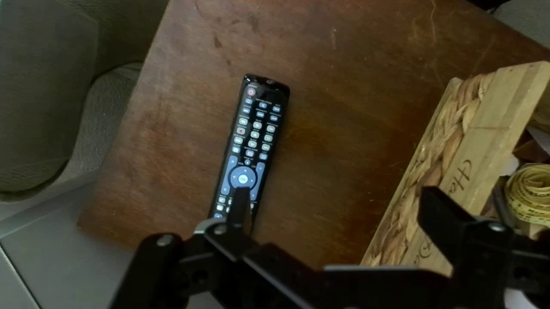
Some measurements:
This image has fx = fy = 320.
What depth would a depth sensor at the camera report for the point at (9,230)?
287 mm
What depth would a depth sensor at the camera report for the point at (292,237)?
361 mm
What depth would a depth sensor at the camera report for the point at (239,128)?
307 mm
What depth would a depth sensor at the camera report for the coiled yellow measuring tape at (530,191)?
327 mm
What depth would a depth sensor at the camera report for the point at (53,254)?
313 mm
